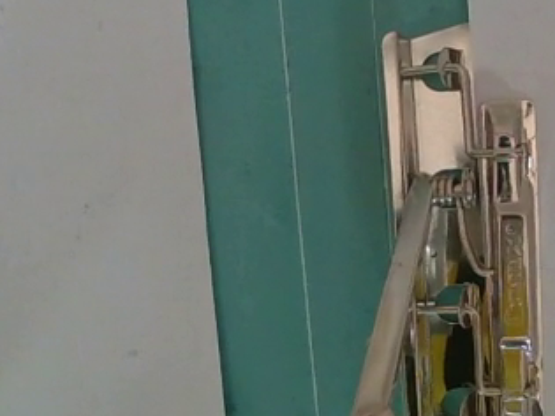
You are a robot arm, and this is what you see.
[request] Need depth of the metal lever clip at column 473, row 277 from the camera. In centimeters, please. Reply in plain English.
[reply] Seen from the camera, the metal lever clip at column 473, row 277 lies at a depth of 13.6 cm.
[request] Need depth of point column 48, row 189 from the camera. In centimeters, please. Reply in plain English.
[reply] Seen from the camera, point column 48, row 189 lies at a depth of 16.8 cm.
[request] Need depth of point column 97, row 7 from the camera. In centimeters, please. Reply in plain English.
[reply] Seen from the camera, point column 97, row 7 lies at a depth of 16.2 cm.
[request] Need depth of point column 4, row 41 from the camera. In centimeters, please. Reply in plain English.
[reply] Seen from the camera, point column 4, row 41 lies at a depth of 16.9 cm.
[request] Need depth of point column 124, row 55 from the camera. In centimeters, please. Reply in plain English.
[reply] Seen from the camera, point column 124, row 55 lies at a depth of 16.0 cm.
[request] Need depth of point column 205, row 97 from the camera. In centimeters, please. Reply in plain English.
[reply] Seen from the camera, point column 205, row 97 lies at a depth of 15.6 cm.
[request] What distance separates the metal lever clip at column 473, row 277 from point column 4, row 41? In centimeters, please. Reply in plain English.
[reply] Straight-line distance, the metal lever clip at column 473, row 277 to point column 4, row 41: 11.9 cm.
